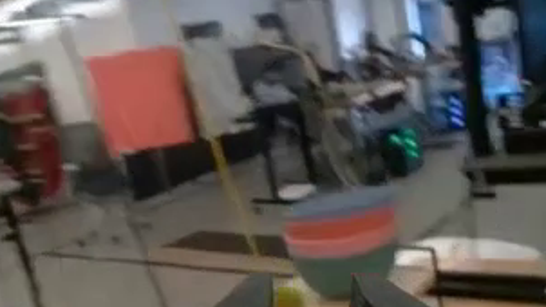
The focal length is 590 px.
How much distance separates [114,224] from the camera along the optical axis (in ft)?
16.368

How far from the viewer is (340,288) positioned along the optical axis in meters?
0.727

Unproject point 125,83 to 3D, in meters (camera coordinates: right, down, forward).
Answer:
(-1.328, -0.618, 5.312)

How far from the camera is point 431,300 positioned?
102.1 centimetres

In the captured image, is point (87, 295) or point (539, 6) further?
point (87, 295)

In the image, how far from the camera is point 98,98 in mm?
5148

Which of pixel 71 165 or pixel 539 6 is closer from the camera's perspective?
pixel 539 6

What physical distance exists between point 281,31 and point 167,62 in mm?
1103

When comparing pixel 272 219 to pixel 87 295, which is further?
pixel 272 219

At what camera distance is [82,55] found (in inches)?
200.42

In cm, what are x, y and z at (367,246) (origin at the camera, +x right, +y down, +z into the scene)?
(11.5, 11.4, 71.1)

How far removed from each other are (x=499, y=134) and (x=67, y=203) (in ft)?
14.446

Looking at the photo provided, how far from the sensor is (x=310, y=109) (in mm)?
4774

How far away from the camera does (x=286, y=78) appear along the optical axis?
469.2cm

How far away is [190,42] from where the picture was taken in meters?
5.428

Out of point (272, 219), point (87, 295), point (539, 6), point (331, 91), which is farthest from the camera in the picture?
point (331, 91)

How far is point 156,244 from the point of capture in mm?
4323

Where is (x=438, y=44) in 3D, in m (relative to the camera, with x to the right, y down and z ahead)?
(1.525, -1.003, 5.511)

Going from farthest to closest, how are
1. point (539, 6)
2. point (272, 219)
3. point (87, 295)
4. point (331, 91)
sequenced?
point (331, 91)
point (272, 219)
point (87, 295)
point (539, 6)

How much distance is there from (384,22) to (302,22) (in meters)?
0.746

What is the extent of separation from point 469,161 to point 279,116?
11.259ft

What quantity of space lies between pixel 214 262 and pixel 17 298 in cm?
119.9

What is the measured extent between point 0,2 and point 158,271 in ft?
8.362
